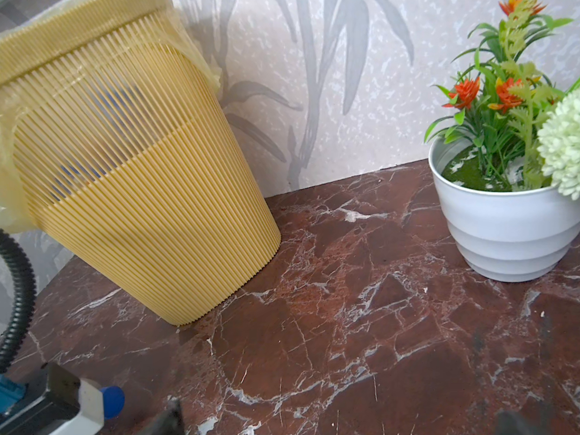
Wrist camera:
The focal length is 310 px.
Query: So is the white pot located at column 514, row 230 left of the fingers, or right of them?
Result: right
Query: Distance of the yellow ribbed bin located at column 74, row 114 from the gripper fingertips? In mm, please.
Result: 310
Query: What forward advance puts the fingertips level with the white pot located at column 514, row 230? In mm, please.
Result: 154
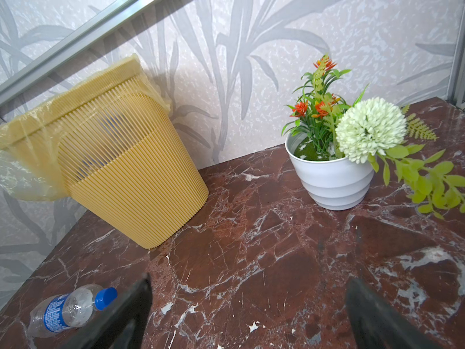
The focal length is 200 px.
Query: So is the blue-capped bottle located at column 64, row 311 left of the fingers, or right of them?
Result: left
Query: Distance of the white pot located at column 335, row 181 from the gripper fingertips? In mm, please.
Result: 216
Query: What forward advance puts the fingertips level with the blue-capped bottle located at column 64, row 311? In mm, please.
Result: 140
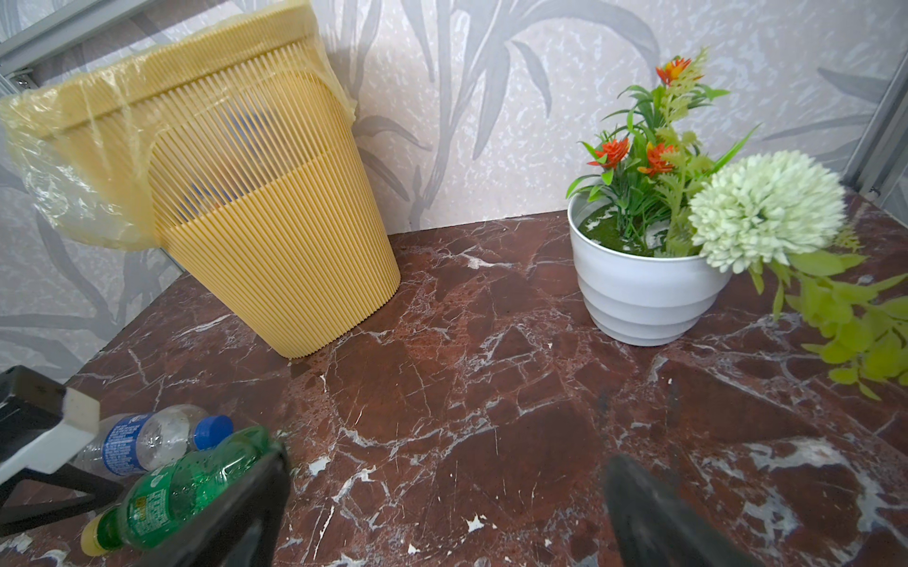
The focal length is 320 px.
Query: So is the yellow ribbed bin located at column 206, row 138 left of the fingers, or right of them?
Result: left
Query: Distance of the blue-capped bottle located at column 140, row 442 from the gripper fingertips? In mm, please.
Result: 377
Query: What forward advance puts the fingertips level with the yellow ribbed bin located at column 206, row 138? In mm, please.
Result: 220
